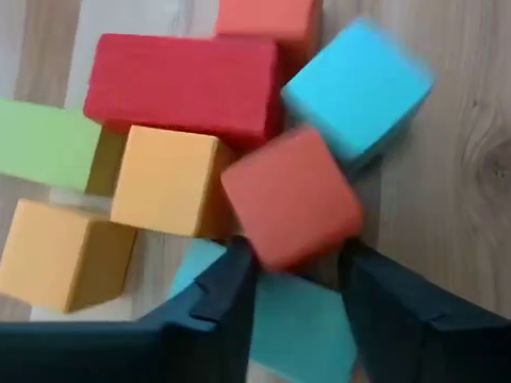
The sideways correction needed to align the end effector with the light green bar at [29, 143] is eighty-eight millimetres left.
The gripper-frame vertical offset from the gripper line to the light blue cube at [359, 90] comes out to fifty millimetres up.
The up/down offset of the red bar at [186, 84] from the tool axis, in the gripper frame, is fifty-one millimetres up.
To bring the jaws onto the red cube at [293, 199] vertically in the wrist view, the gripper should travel twenty-five millimetres up.
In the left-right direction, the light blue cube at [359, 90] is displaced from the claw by fifteen millimetres right.
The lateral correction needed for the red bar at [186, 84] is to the left.
